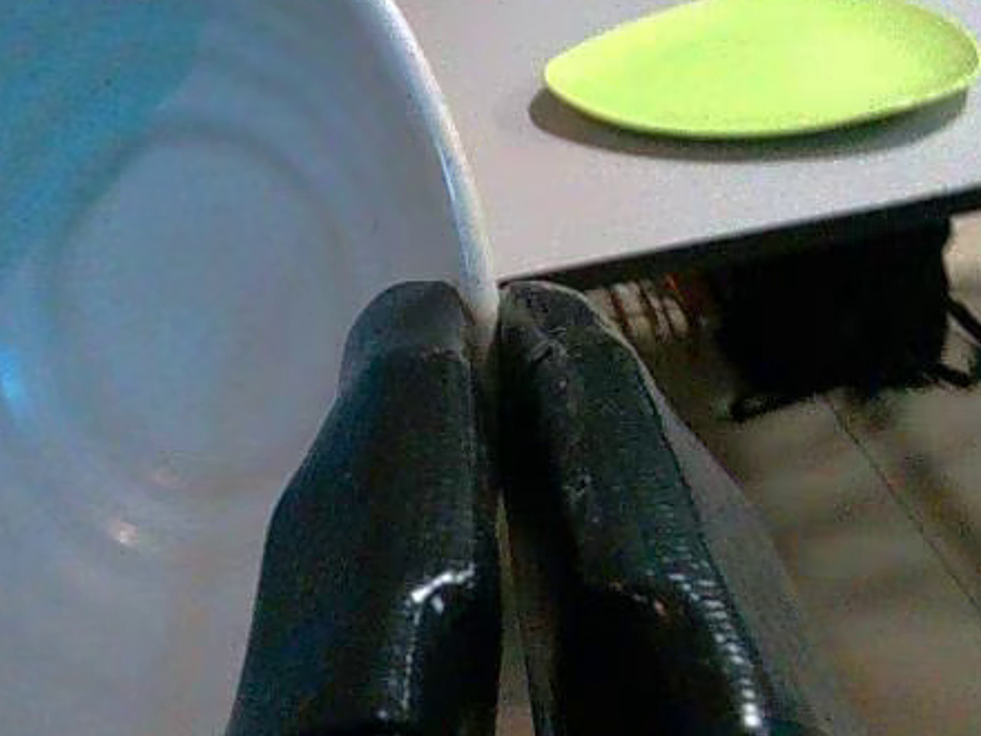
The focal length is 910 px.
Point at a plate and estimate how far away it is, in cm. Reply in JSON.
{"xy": [785, 54], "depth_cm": 53.1}
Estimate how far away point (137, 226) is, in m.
0.152
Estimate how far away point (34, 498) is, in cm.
15.5
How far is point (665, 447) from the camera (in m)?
0.066
